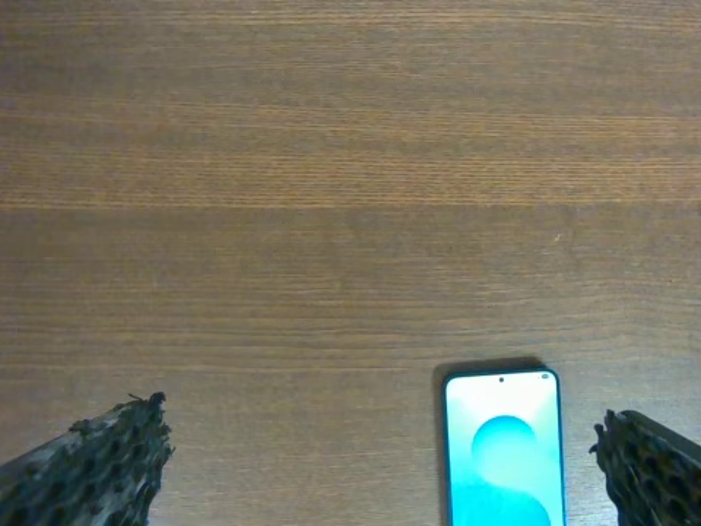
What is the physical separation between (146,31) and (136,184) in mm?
97

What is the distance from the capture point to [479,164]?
30.6 cm

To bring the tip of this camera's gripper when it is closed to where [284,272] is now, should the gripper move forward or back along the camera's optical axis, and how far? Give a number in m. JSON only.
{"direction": "forward", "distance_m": 0.210}

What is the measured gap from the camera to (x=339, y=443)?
30.2 centimetres

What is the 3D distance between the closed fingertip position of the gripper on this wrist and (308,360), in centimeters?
21.3

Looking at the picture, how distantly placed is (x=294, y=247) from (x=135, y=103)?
0.13 meters

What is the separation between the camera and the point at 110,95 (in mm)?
309

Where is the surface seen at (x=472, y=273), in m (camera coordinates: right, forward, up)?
(0.080, 0.304, -0.007)

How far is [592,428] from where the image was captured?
0.987 feet

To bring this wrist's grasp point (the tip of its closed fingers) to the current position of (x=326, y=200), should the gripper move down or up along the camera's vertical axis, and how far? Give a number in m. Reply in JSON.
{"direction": "up", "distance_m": 0.074}

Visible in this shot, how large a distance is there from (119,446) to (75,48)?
0.30 metres

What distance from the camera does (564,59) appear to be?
12.10 inches

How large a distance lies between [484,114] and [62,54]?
10.58 inches

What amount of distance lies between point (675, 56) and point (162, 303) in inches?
14.95

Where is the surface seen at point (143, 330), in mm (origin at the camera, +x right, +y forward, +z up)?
(-127, 305, -42)

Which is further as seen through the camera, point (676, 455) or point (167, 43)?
point (167, 43)

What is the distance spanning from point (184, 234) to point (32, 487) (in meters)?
0.25

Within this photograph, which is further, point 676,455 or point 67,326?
point 67,326

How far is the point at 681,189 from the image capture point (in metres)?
0.30

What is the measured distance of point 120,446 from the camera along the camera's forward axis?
0.292 feet

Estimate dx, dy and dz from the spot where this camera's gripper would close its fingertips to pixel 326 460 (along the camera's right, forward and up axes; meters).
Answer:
(-0.022, 0.207, -0.091)

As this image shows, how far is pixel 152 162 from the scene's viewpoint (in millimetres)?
308

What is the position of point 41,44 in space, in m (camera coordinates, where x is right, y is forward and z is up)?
(-0.190, 0.309, 0.135)

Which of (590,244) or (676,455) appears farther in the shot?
(590,244)

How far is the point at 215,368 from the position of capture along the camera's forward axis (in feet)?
1.00
